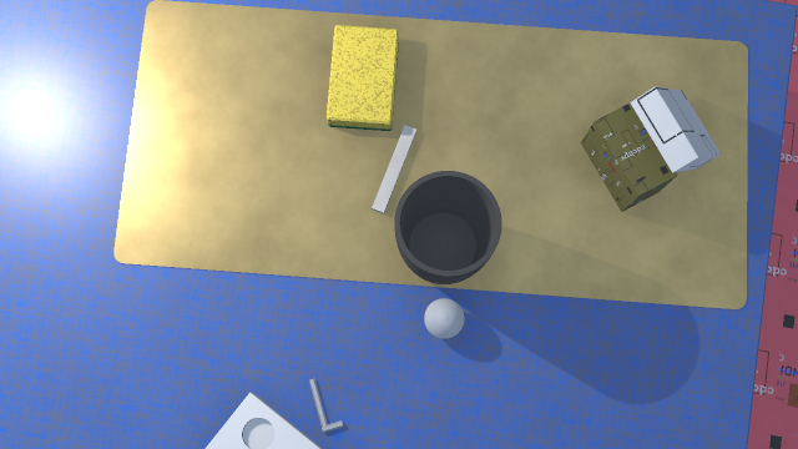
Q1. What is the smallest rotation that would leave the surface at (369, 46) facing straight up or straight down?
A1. Roughly 0 degrees

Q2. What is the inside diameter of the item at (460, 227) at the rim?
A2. Roughly 8 centimetres

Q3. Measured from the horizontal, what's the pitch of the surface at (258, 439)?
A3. Roughly 0 degrees

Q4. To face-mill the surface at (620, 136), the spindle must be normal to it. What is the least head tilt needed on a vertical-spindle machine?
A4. Roughly 0 degrees

